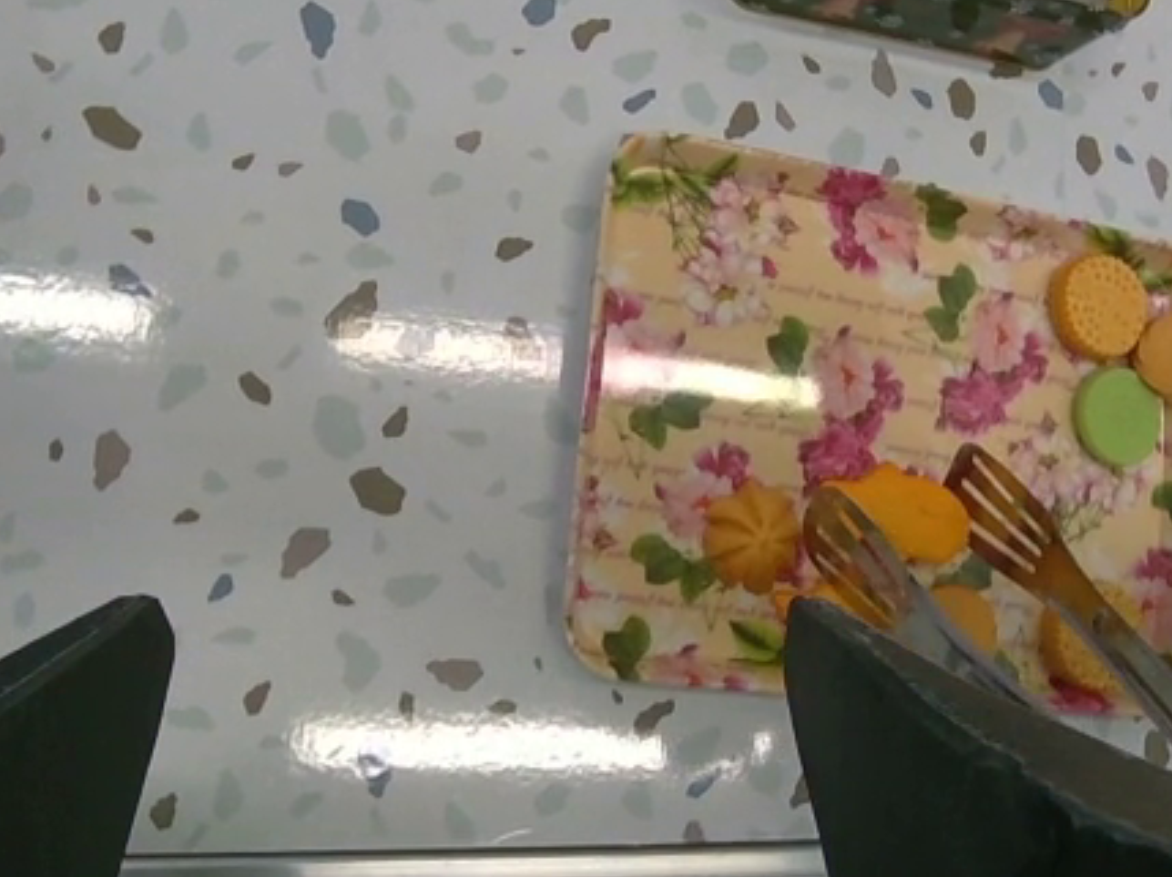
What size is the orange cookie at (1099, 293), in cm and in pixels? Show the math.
Real size ~ 4.7 cm
Opposite edges: (1099, 255), (1099, 359)
Size in the image = 359 - 255 = 104 px
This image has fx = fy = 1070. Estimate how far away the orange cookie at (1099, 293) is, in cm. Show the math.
Depth = focal length * real size / size in the image = 1070 * 4.7 / 104 = 48.4 cm
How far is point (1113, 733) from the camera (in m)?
0.470
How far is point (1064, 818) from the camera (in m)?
0.075
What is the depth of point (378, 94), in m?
0.404
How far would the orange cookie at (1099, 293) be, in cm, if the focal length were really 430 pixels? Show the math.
Depth = focal length * real size / size in the image = 430 * 4.7 / 104 = 19.4 cm
